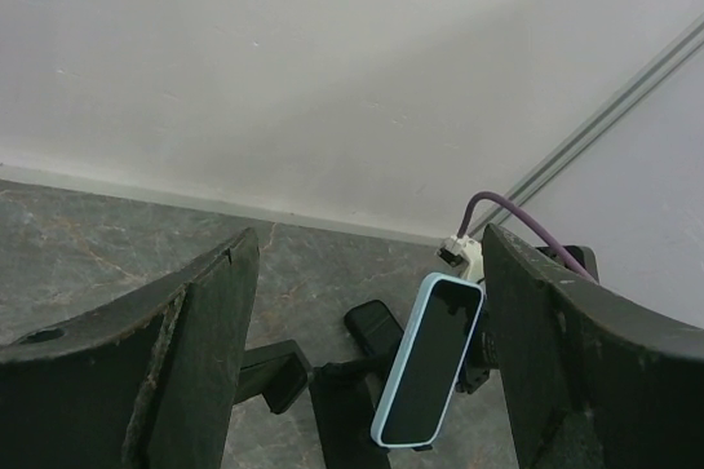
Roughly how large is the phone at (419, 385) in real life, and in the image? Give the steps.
Actual span ≈ 15.2 cm
Opposite edges: (398, 448), (457, 278)
Span in the image = √((457 - 398)² + (448 - 278)²) = 180 px
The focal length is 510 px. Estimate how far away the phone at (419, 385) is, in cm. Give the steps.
Distance = focal length × actual span / span in the image = 510 × 15.2 / 180 = 43.1 cm
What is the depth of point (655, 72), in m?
0.787
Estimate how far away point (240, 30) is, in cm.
47.2
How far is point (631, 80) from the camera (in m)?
0.808
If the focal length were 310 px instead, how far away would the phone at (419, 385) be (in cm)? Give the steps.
Distance = focal length × actual span / span in the image = 310 × 15.2 / 180 = 26.2 cm
